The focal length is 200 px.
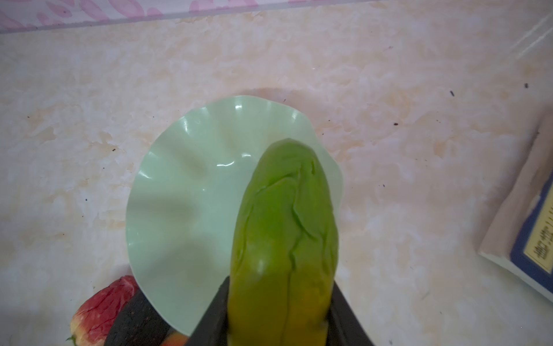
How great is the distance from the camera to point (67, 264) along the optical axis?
0.862 ft

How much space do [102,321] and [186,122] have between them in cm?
21.3

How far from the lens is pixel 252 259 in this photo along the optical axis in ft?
0.198

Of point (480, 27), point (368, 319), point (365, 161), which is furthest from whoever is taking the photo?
point (480, 27)

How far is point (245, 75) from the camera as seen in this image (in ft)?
1.016

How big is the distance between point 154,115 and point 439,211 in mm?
413

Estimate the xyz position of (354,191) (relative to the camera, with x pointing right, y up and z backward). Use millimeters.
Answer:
(97, -21, -245)

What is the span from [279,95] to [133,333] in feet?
1.010

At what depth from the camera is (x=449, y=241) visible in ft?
0.720

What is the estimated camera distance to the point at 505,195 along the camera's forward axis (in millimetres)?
225

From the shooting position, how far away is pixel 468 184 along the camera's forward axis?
0.763 feet

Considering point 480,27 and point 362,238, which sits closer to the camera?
point 362,238

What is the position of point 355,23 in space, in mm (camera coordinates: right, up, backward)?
(125, 222, -311)

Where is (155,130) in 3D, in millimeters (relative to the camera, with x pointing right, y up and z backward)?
(-188, 62, -302)

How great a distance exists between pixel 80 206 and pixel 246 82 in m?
0.299

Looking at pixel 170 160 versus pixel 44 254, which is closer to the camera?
pixel 170 160

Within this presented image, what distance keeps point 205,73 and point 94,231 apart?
272 millimetres

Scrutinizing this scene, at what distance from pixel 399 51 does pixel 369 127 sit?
0.126 meters

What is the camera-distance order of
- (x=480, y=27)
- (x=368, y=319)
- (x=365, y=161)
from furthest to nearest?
(x=480, y=27) > (x=365, y=161) > (x=368, y=319)

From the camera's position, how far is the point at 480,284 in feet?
0.677

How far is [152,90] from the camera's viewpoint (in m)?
0.324

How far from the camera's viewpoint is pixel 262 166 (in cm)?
7.4

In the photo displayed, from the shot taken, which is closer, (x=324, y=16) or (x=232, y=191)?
(x=232, y=191)
